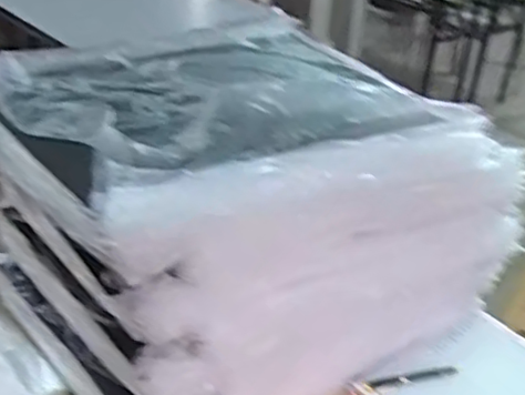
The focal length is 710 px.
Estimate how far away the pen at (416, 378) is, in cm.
96.0
